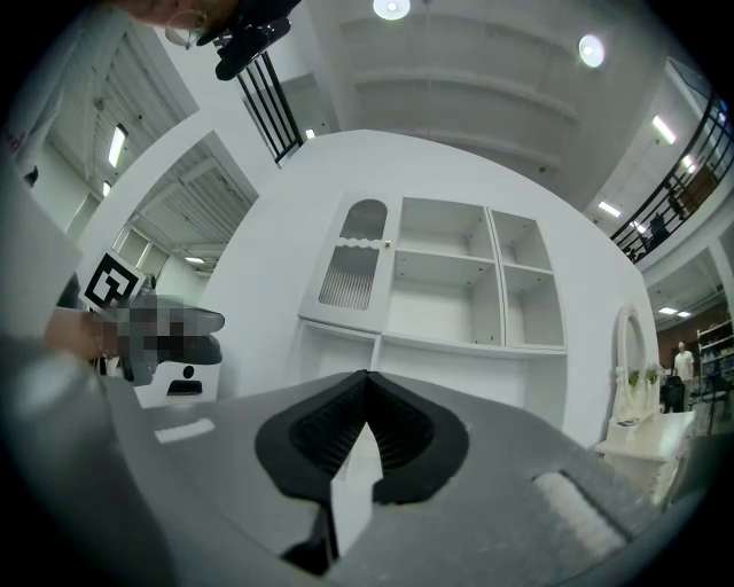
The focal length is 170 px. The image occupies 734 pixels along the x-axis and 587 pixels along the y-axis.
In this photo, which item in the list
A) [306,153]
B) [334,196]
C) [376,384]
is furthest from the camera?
[306,153]

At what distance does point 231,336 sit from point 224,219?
2.619m

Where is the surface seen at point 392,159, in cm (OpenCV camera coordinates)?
(22.4, -111.9, 129.1)

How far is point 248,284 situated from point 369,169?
1.279 metres

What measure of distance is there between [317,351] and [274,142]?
2391 mm

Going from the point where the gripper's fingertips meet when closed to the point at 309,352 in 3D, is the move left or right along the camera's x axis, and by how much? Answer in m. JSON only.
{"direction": "left", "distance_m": 0.211}

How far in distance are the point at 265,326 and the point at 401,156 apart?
5.521 feet

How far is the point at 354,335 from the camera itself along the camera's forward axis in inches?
21.43

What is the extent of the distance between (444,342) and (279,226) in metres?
1.277

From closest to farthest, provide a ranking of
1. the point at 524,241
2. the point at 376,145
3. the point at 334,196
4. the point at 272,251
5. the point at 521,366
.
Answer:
the point at 521,366
the point at 524,241
the point at 272,251
the point at 334,196
the point at 376,145

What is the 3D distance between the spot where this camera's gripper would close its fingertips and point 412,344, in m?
0.541

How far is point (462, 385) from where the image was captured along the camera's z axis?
0.607 meters

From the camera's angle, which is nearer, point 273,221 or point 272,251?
point 272,251

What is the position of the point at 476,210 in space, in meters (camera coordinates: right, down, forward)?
(0.505, -0.363, 0.682)

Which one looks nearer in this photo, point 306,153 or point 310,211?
point 310,211

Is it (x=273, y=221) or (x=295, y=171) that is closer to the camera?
(x=273, y=221)

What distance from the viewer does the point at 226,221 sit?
2.388m

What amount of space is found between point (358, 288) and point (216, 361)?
0.730 meters

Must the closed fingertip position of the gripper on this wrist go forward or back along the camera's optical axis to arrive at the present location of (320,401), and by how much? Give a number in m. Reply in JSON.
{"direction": "back", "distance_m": 0.037}

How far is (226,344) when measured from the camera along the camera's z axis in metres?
0.855

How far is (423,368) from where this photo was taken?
665mm

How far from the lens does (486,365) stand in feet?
2.030

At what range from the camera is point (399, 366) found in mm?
685

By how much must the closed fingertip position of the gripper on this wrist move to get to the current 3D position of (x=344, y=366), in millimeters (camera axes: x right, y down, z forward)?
(-90, 283, 607)

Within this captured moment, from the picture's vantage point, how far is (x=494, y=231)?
1.970 ft

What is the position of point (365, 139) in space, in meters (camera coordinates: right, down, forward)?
(-0.018, -1.680, 1.589)

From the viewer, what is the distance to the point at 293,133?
5.867ft
